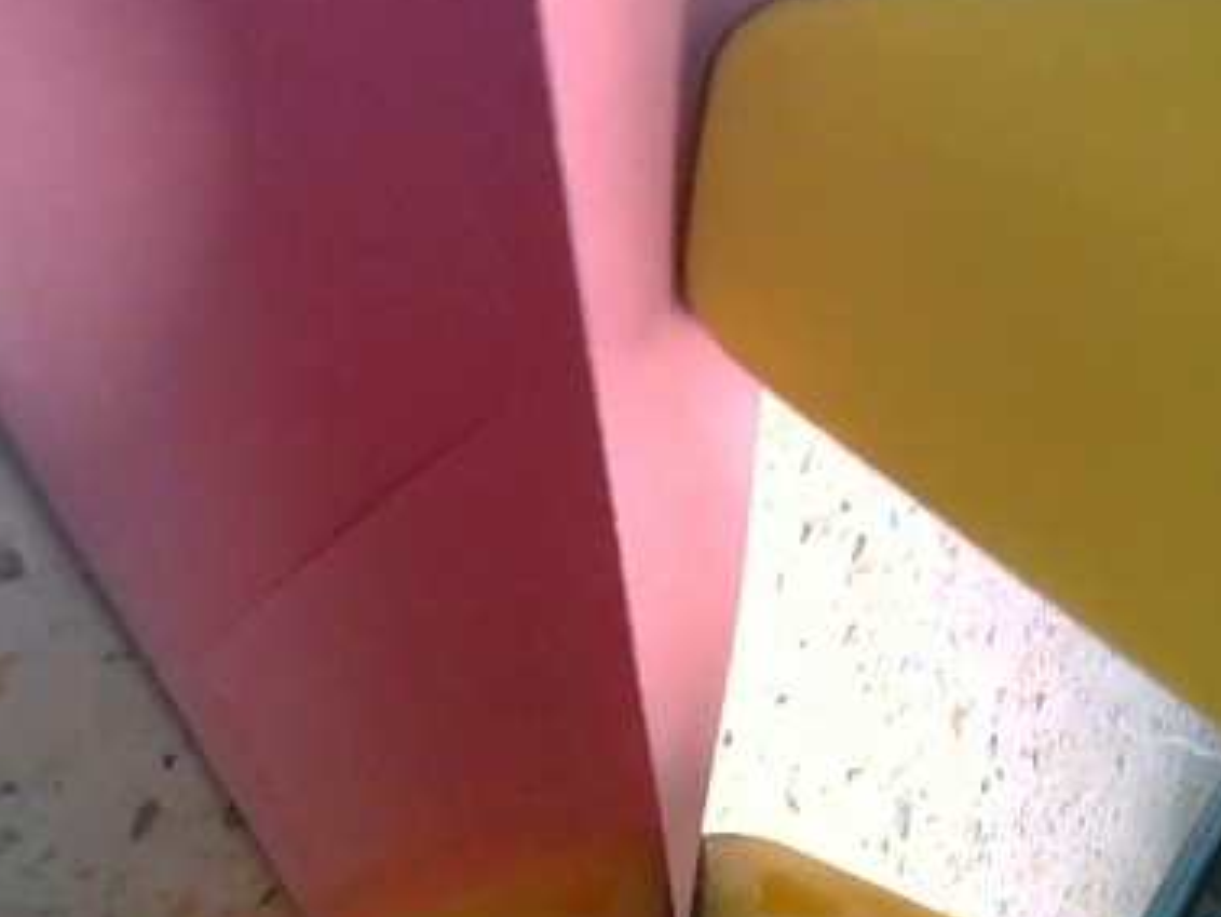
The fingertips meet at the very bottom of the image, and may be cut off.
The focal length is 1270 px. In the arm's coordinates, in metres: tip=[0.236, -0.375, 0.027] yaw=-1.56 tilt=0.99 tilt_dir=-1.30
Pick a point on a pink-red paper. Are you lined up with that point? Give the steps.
Pink-red paper: pixel (241, 24)
Going straight down, the gripper lands at: (531, 839)
Gap right in the picture: about -0.031 m
Gap up in the picture: about 0.060 m
Picture right, in the arm's axes = (cos(yaw), sin(yaw)) = (cos(-1.56), sin(-1.56)) = (0.011, -1.000)
Picture up, in the arm's axes = (-sin(yaw), cos(yaw)) = (1.000, 0.011)
Move = gap right * picture right + gap up * picture up = -0.031 * (0.011, -1.000) + 0.060 * (1.000, 0.011) = (0.060, 0.032) m
Target = tip + move = (0.236, -0.375) + (0.060, 0.032) = (0.296, -0.343) m
Distance to move = sqrt(0.060^2 + 0.032^2) = 0.068 m
Lined up (within 0.02 m)? 0.068 >= 0.02, so no
